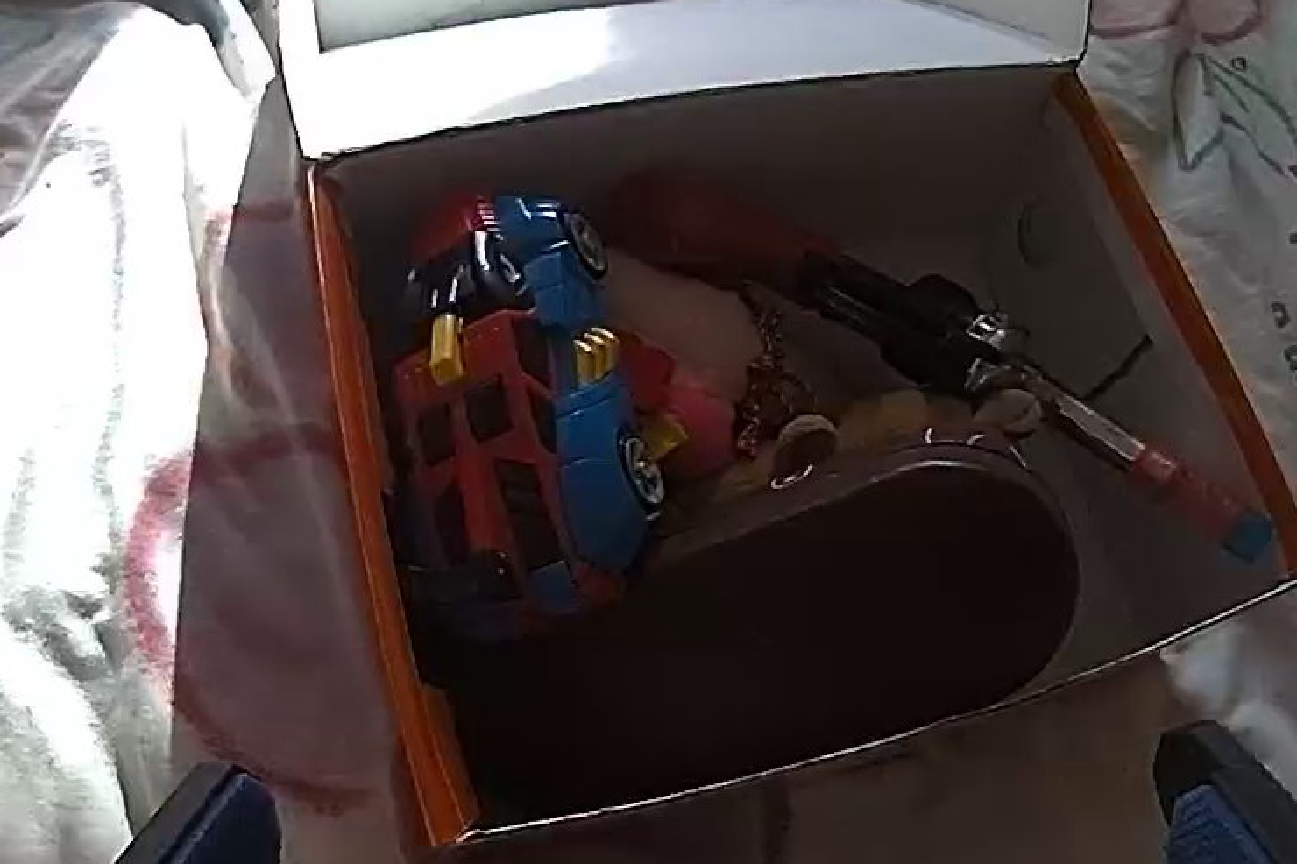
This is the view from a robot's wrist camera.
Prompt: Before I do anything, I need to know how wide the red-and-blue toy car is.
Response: 5.5 cm.

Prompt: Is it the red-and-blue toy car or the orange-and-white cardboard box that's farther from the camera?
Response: The orange-and-white cardboard box.

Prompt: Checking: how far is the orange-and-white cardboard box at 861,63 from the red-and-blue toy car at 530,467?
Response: 15.6 cm.

